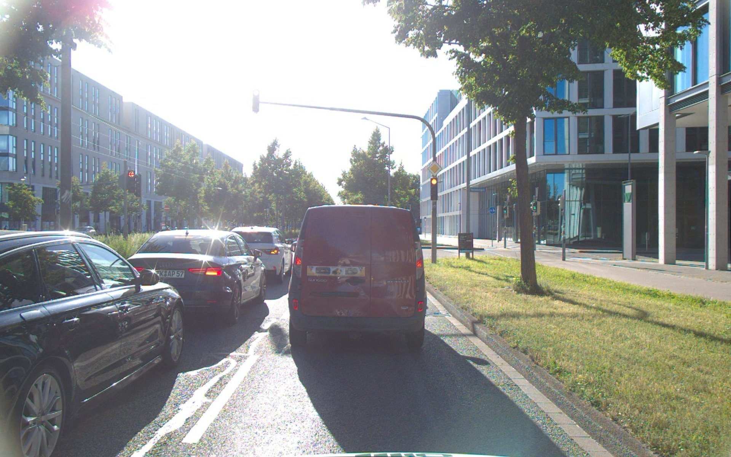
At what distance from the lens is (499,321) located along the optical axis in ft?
30.2

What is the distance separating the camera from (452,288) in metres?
14.2

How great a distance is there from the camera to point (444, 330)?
9.40 meters

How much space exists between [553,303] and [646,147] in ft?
135

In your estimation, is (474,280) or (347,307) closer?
(347,307)

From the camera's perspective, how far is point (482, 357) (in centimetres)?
760

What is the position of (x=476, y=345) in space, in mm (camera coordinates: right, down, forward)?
(1399, 1544, 8225)

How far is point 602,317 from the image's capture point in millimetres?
9692

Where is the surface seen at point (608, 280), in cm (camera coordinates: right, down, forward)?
(740, 165, 1921)

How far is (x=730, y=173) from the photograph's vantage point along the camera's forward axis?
2706 centimetres

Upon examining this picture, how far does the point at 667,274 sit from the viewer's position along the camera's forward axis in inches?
877

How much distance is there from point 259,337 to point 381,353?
1.92m

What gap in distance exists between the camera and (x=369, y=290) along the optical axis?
7437mm

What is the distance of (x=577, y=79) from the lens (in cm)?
1340

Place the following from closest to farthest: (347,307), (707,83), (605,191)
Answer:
1. (347,307)
2. (707,83)
3. (605,191)

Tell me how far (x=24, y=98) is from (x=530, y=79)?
12.4 metres

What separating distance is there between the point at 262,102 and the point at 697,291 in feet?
52.2

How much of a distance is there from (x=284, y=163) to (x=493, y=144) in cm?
2281

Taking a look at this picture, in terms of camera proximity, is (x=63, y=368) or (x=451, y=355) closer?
(x=63, y=368)

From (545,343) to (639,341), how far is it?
1.40 metres

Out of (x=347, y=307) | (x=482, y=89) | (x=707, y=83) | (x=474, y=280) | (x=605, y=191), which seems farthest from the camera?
(x=605, y=191)

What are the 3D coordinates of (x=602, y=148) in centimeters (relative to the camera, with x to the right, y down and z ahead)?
(1833, -575, 4886)

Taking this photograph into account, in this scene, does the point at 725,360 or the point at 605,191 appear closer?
the point at 725,360
